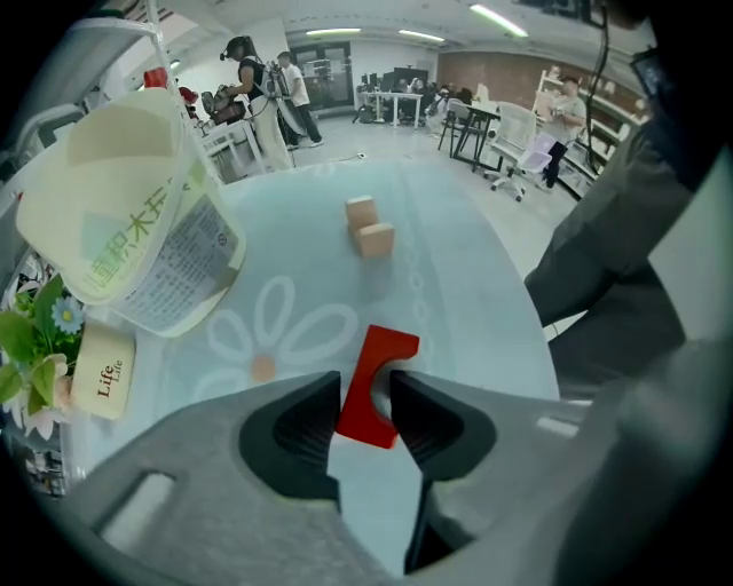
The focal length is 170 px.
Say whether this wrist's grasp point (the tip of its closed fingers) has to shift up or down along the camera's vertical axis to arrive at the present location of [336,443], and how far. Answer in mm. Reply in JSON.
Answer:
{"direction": "down", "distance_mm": 46}

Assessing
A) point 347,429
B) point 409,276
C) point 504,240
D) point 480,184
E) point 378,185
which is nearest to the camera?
point 347,429

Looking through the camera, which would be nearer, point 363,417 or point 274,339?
point 363,417

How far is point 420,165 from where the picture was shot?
268mm

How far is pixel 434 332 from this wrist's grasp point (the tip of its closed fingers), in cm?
5.0

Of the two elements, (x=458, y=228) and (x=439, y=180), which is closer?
(x=458, y=228)

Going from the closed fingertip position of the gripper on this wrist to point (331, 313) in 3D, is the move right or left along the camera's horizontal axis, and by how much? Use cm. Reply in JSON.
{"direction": "left", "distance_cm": 3.5}

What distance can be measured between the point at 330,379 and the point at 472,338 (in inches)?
4.17

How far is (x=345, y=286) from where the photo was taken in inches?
5.78

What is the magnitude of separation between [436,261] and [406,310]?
61 mm

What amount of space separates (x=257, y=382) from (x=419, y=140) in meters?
3.546

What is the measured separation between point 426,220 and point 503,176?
239.0 cm

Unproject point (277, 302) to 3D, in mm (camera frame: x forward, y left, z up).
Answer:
(142, 77, -12)

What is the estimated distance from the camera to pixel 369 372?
0.097 metres

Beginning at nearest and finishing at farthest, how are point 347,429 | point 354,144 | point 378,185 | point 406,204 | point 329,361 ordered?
point 347,429
point 329,361
point 406,204
point 378,185
point 354,144

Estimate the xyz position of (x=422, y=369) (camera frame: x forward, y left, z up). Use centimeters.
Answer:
(10.9, -3.9, -5.5)

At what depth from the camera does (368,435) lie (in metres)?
0.083

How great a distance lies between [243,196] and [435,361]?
38.2 centimetres

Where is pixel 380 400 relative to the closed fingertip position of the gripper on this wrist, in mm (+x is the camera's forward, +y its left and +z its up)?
(4, -3, -28)

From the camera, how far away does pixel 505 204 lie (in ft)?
4.316

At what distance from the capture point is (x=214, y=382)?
10.5cm

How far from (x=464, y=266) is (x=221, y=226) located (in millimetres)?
241

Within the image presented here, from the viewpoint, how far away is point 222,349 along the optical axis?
4.74 inches

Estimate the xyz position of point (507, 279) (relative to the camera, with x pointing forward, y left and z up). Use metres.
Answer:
(0.141, -0.140, 0.009)

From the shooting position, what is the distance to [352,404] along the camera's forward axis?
0.298 ft

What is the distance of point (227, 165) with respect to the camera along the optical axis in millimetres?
1625

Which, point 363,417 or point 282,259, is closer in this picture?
point 363,417
